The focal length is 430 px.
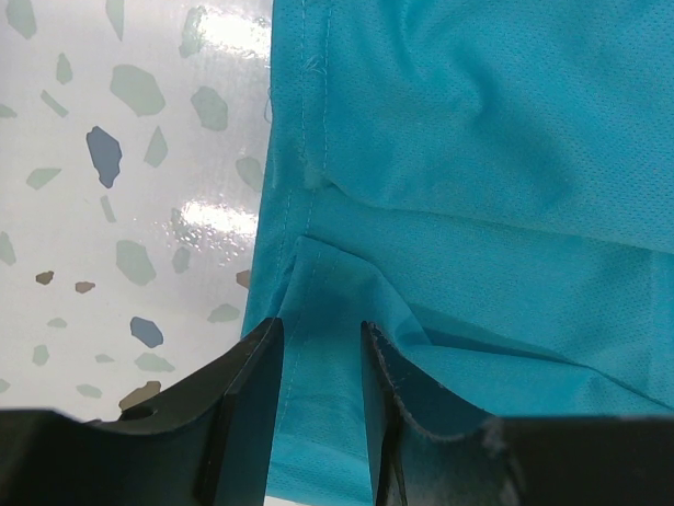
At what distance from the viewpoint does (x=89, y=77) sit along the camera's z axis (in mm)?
151

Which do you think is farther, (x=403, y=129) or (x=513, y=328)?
(x=513, y=328)

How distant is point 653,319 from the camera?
15.4 cm

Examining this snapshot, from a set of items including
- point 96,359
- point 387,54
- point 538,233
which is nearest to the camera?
point 387,54

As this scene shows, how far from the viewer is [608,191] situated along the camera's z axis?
13.3cm

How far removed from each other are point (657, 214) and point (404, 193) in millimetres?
81

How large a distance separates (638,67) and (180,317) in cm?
18.5

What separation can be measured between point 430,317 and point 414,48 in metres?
0.097

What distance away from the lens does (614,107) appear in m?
0.133

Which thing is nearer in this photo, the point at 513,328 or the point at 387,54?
the point at 387,54

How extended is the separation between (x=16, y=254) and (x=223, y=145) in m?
0.099

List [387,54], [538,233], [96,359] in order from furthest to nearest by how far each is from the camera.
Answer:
1. [96,359]
2. [538,233]
3. [387,54]

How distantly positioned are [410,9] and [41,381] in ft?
0.707

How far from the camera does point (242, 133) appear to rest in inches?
6.04

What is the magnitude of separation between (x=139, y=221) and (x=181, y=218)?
0.056 ft

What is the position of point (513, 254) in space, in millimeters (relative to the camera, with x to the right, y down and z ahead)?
(65, 1, 157)

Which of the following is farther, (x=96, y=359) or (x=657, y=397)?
(x=96, y=359)

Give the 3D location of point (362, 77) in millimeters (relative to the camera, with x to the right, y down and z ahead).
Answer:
(8, -55, 133)

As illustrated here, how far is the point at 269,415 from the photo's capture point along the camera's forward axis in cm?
11.7

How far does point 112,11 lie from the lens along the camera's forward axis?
14.4 cm

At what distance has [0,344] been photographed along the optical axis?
0.189 meters

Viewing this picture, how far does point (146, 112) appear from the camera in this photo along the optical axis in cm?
15.3

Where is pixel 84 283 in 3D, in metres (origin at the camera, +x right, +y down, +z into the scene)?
(-0.104, 0.012, 0.176)
